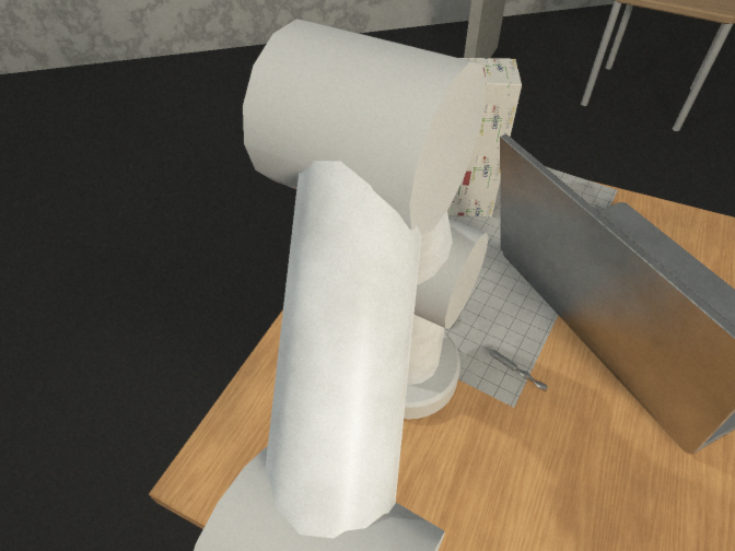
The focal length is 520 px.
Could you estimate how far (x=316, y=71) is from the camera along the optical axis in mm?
250

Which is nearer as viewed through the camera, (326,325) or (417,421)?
(326,325)

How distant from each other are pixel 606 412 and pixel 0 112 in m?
2.734

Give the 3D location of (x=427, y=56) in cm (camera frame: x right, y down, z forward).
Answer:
(2.8, -10.3, 24.7)

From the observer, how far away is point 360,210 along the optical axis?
0.249 metres

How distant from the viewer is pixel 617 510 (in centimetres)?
51.9

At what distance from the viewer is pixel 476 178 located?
2.457ft

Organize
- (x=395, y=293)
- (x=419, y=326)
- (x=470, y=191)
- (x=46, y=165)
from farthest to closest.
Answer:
1. (x=46, y=165)
2. (x=470, y=191)
3. (x=419, y=326)
4. (x=395, y=293)

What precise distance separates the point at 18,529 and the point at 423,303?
1.238 meters

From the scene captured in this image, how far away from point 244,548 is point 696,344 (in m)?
0.401

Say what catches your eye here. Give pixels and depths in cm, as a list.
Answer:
- laptop [648, 307]: 48.7 cm

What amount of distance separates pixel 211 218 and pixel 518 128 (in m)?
1.303

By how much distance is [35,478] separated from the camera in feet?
4.091

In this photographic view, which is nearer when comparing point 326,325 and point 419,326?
point 326,325

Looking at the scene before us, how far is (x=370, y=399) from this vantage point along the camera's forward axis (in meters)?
0.248

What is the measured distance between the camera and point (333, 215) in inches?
9.86

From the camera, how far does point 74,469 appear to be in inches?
49.62

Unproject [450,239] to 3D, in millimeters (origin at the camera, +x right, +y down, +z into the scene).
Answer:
(65, -28, 413)
